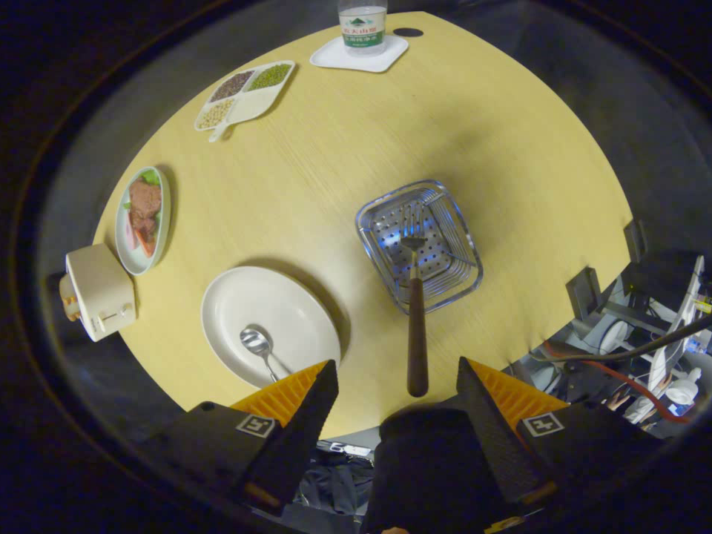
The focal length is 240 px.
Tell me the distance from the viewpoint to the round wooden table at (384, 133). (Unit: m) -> Roughly 0.262 m.
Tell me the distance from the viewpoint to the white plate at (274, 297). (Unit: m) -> Roughly 0.297 m.
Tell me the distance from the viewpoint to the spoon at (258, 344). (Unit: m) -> Roughly 0.307 m.
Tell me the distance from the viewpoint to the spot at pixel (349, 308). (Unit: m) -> Roughly 0.295 m.
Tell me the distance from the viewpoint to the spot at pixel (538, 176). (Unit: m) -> Roughly 0.229 m.
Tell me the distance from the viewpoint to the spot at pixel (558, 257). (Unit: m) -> Roughly 0.236 m.
